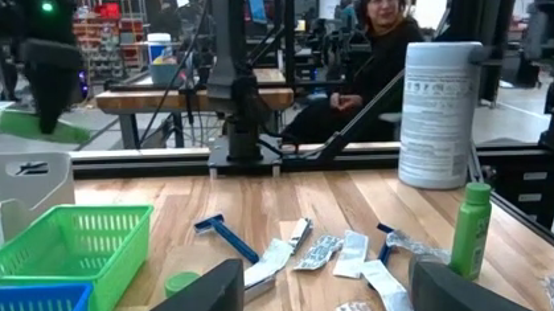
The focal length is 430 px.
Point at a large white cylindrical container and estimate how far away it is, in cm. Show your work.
Position in the image: (442, 74)
Edges: (402, 112), (472, 117)
Size in pixels = √((472 − 402)² + (117 − 112)²) = 70 px
Physical size ≈ 10.4 cm
Distance from the camera = focal length × physical size / size in pixels = 430 × 10.4 / 70 = 63.9 cm
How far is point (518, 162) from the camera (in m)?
0.767
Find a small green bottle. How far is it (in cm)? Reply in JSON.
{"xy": [474, 211], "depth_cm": 40.0}
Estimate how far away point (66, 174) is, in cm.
56.3
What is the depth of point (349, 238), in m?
0.504
